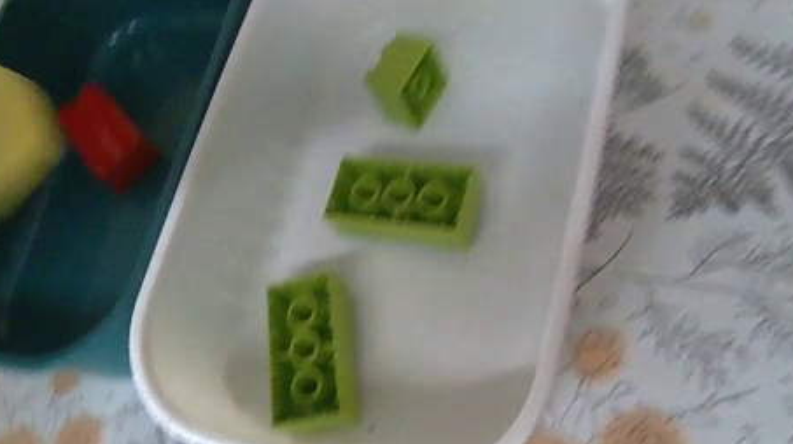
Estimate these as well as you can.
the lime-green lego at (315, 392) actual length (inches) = 2.6
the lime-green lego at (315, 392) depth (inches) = 10.8
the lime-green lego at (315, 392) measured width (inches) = 1.4
